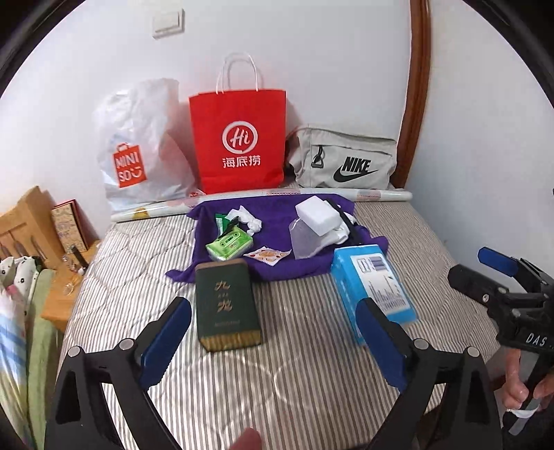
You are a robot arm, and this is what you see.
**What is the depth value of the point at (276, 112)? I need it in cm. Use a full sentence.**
The distance from the camera to the point at (276, 112) is 44.2 cm.

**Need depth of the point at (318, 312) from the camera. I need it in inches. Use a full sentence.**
The z-distance from the camera to the point at (318, 312) is 12.7 in.

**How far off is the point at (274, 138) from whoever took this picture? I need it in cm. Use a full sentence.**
The distance between the lens and the point at (274, 138) is 48.7 cm.

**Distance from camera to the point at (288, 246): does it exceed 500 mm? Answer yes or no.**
no

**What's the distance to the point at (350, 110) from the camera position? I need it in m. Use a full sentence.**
The depth of the point at (350, 110) is 0.568 m.

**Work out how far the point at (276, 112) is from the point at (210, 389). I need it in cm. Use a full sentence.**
The estimated distance from the point at (210, 389) to the point at (276, 112) is 55.8 cm.

